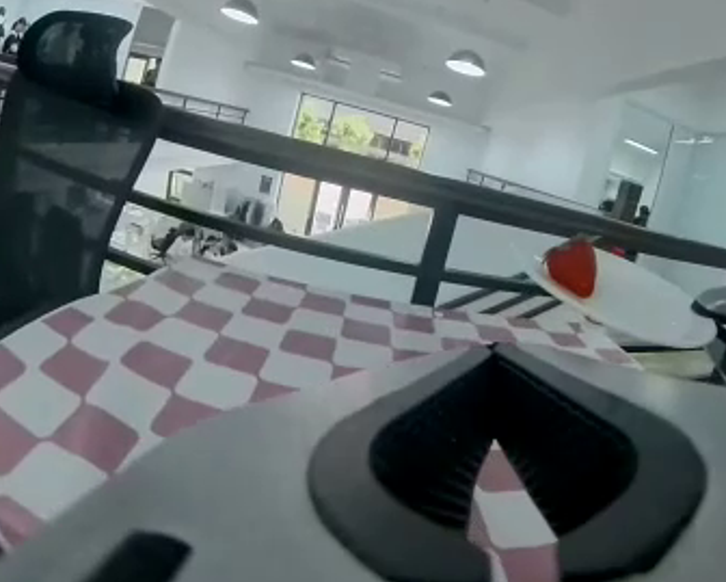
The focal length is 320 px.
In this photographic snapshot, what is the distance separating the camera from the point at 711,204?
2454mm

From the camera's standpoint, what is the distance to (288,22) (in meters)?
4.903

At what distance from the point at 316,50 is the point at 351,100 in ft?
3.879

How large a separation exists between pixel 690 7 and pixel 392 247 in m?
3.027

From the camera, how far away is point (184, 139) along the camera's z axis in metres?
0.765

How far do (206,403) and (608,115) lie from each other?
415.4 cm

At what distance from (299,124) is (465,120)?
10.770ft

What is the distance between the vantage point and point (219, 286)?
2.304 feet

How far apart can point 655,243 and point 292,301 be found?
1015 mm

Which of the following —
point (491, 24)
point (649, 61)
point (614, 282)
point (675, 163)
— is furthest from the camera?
point (491, 24)

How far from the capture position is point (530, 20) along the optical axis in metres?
3.093

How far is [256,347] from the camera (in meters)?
0.566

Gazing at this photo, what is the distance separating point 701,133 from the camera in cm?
242.5

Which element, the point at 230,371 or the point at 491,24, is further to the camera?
the point at 491,24

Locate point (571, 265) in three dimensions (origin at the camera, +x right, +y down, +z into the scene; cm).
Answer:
(12.2, -1.0, 17.0)

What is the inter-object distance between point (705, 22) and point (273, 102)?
691.5 centimetres

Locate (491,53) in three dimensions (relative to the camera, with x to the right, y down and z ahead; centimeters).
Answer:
(191.7, -390.9, 414.8)

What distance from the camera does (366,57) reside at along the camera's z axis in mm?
5176

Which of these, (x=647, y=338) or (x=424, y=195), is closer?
(x=647, y=338)

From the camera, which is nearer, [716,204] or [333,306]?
[333,306]

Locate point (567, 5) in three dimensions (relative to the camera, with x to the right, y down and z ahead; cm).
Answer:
(238.2, -359.7, 252.1)

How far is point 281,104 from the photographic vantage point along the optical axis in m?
6.020

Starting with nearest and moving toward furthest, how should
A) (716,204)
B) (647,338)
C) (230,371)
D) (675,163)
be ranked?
(647,338) → (230,371) → (716,204) → (675,163)
